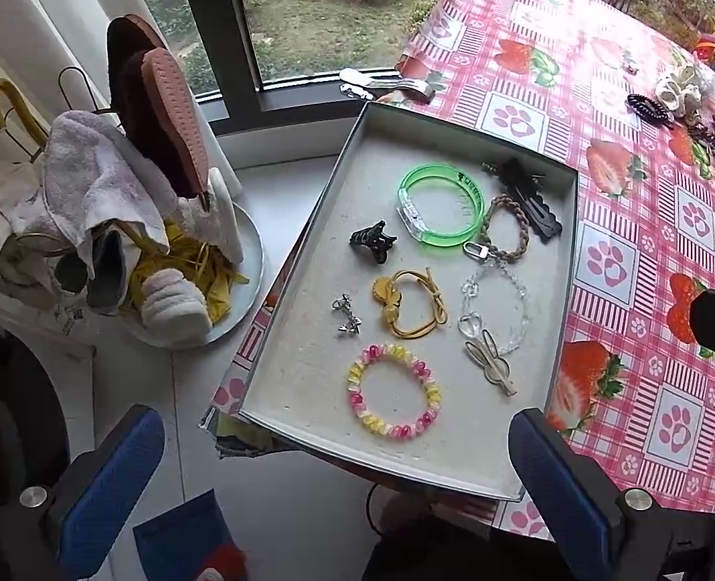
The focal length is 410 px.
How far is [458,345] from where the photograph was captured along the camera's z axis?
1.027 feet

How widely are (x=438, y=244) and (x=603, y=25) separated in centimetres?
53.8

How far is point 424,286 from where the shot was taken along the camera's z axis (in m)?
0.327

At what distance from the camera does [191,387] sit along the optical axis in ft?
2.762

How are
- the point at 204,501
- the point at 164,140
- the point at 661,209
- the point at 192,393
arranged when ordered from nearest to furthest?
the point at 661,209 < the point at 164,140 < the point at 204,501 < the point at 192,393

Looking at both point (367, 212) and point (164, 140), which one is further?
point (164, 140)

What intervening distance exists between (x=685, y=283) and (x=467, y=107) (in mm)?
304

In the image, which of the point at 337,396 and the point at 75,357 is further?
the point at 75,357

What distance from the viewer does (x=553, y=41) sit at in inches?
17.83

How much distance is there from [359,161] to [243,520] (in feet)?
2.495

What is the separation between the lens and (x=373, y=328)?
316 millimetres

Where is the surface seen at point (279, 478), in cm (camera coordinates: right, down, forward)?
(-15.9, 39.4, 79.2)

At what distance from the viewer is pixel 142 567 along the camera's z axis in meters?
0.691

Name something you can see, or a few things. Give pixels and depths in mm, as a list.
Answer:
- towel [89, 182]: 411 mm

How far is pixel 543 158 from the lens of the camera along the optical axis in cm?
34.1

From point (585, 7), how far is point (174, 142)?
2.242ft

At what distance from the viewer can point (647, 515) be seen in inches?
2.32

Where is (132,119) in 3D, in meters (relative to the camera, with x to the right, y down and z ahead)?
(-0.261, -0.203, 0.404)
